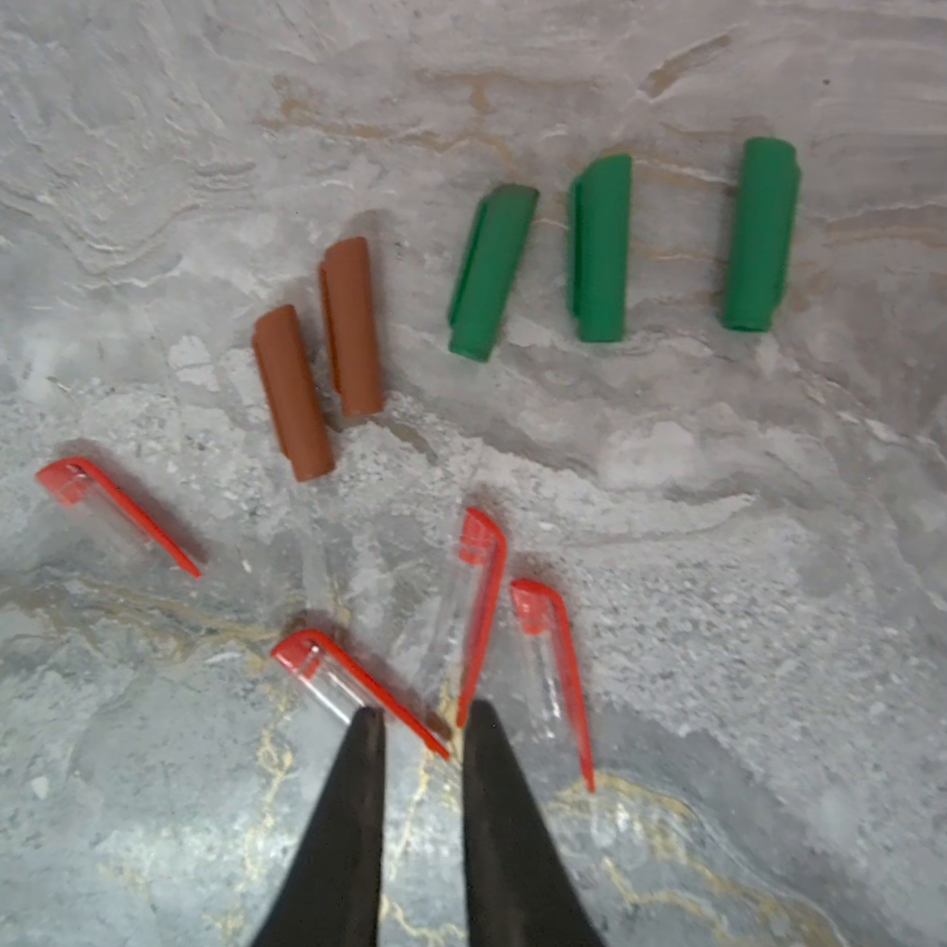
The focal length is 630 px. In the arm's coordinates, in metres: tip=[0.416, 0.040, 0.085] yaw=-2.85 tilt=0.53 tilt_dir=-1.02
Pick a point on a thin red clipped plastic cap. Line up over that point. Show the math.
Thin red clipped plastic cap: pixel (74, 475)
Spot straight below the gripper: (453, 598)
Error right in the picture ~ -0.106 m
Error up in the picture ~ 0.030 m
Picture right, in the arm's axes = (cos(yaw), sin(yaw)) = (cos(-2.85), sin(-2.85)) = (-0.958, -0.287)
Picture up, in the arm's axes = (-sin(yaw), cos(yaw)) = (0.287, -0.958)
Move = error right * picture right + error up * picture up = -0.106 * (-0.958, -0.287) + 0.030 * (0.287, -0.958) = (0.110, 0.002) m
New position = tip + move = (0.416, 0.040) + (0.110, 0.002) = (0.526, 0.042) m
Length of the move = sqrt(0.110**2 + 0.002**2) = 0.110 m
Lined up before moving (within 0.02 m)? 0.110 >= 0.02, so no
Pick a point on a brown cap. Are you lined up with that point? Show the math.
Brown cap: pixel (348, 307)
Spot straight below the gripper: (453, 598)
Error right in the picture ~ -0.025 m
Error up in the picture ~ 0.071 m
Picture right, in the arm's axes = (cos(yaw), sin(yaw)) = (cos(-2.85), sin(-2.85)) = (-0.958, -0.287)
Picture up, in the arm's axes = (-sin(yaw), cos(yaw)) = (0.287, -0.958)
Move = error right * picture right + error up * picture up = -0.025 * (-0.958, -0.287) + 0.071 * (0.287, -0.958) = (0.044, -0.061) m
New position = tip + move = (0.416, 0.040) + (0.044, -0.061) = (0.460, -0.021) m
Length of the move = sqrt(0.044**2 + (-0.061)**2) = 0.075 m
Lined up (within 0.02 m)? 0.075 >= 0.02, so no
